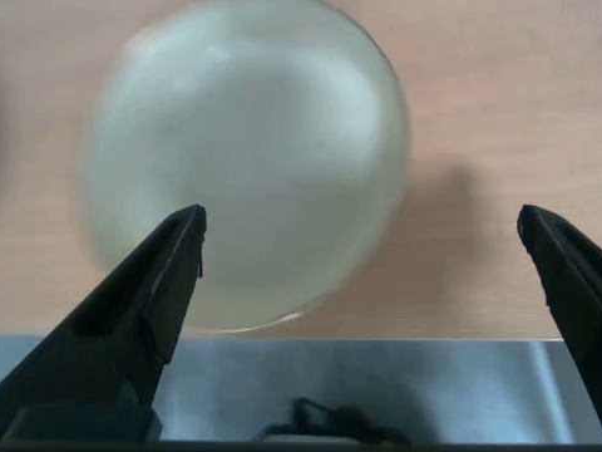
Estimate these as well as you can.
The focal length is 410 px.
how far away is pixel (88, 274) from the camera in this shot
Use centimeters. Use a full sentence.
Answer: The depth of pixel (88, 274) is 23.3 centimeters.
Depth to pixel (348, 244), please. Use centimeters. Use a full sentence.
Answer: Measured from the camera, pixel (348, 244) is 19.6 centimeters away.
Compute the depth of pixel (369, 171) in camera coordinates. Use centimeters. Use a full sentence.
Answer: The camera is separated from pixel (369, 171) by 19.5 centimeters.
